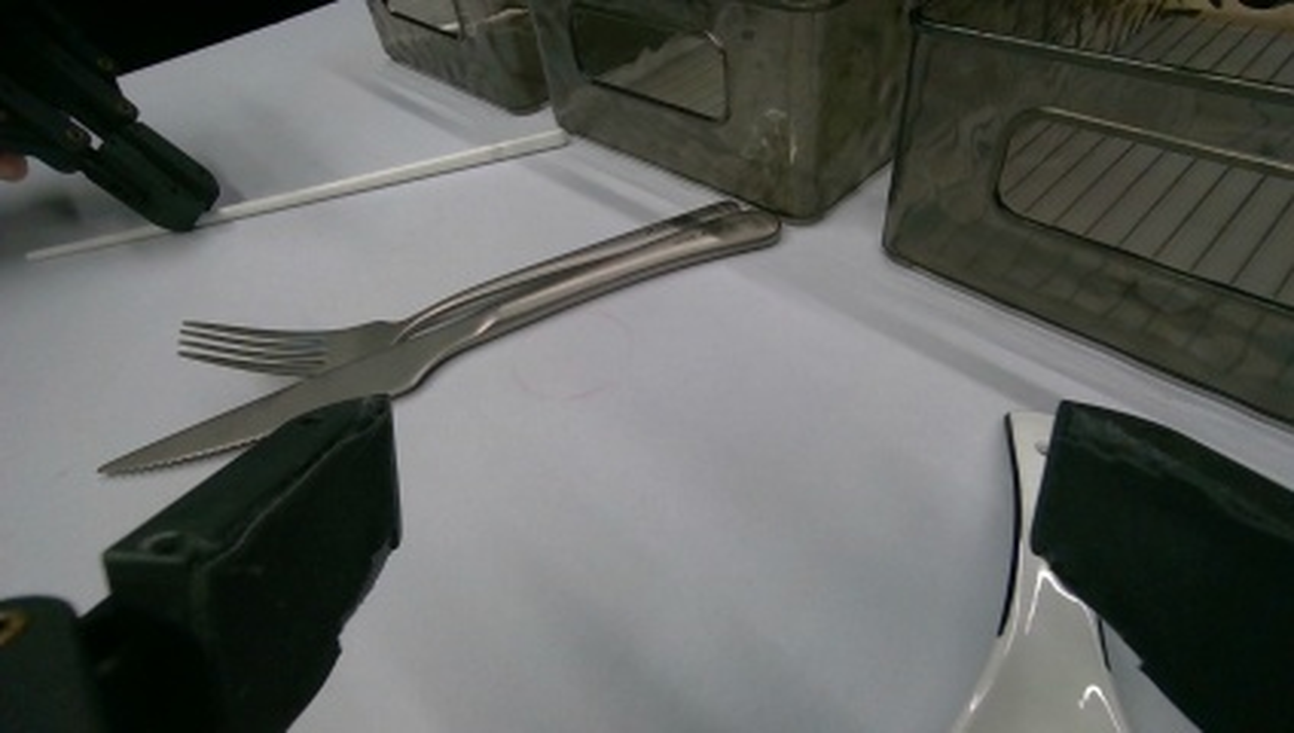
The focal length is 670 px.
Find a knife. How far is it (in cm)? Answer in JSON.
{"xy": [389, 374], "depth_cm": 21.3}
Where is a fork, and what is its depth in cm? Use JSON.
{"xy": [254, 349], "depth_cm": 23.1}
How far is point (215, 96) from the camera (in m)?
0.422
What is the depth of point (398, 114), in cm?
35.9
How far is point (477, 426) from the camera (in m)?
0.198
